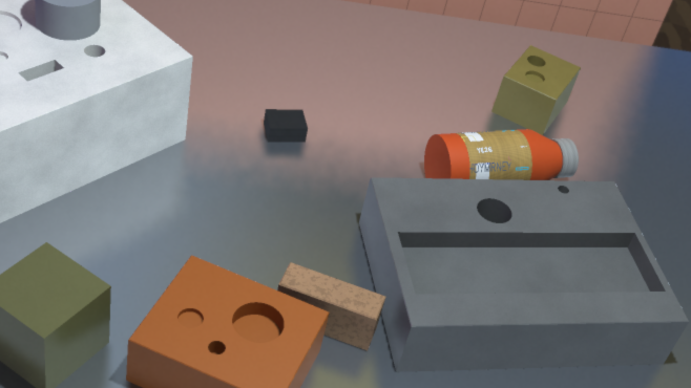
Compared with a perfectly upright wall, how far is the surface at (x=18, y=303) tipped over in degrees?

90°.

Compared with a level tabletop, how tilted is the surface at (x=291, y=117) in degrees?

0°.

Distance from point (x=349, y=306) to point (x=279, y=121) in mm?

201 millimetres.

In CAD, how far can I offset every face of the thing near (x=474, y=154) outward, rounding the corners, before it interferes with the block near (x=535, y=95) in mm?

41 millimetres.

